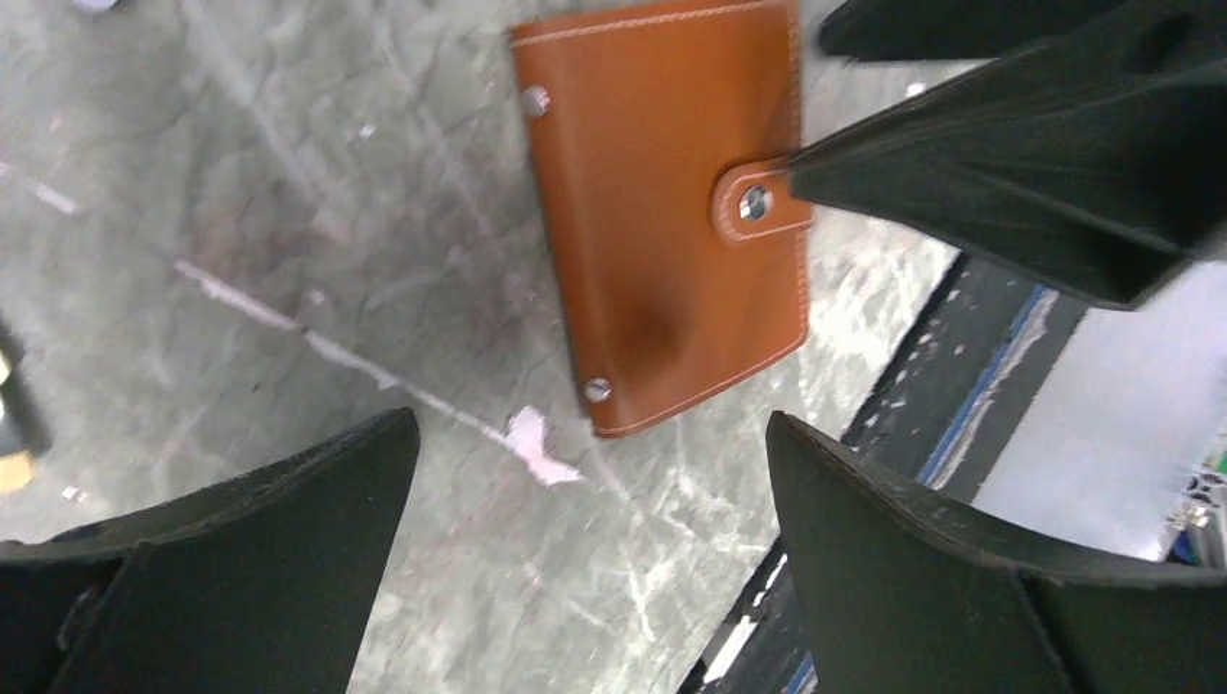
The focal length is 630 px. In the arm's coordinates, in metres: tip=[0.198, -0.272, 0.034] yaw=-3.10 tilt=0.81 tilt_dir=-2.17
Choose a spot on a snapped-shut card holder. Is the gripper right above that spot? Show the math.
Snapped-shut card holder: at (657, 83)
Spot straight below the gripper: (539, 392)
Offset right in the picture ≈ 0.023 m
Offset up in the picture ≈ 0.079 m
Picture right, in the arm's axes = (cos(yaw), sin(yaw)) = (cos(-3.10), sin(-3.10)) = (-0.999, -0.042)
Picture up, in the arm's axes = (-sin(yaw), cos(yaw)) = (0.042, -0.999)
Move = offset right × picture right + offset up × picture up = 0.023 × (-0.999, -0.042) + 0.079 × (0.042, -0.999) = (-0.020, -0.080) m
Goal = tip + move = (0.198, -0.272) + (-0.020, -0.080) = (0.178, -0.352) m
Distance to move = √((-0.020)² + (-0.080)²) = 0.082 m
Lined up (within 0.02 m)? 0.082 ≥ 0.02, so no
